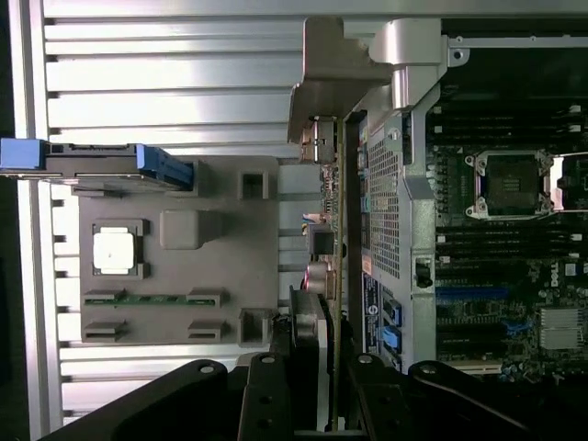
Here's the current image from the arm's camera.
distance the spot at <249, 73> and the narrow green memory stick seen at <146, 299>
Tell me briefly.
Best guess: 269 millimeters.
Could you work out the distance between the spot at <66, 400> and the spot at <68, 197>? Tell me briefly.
Just about 232 millimeters.
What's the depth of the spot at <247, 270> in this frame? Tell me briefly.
Approximately 402 millimeters.
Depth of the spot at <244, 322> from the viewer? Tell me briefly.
About 374 millimeters from the camera.
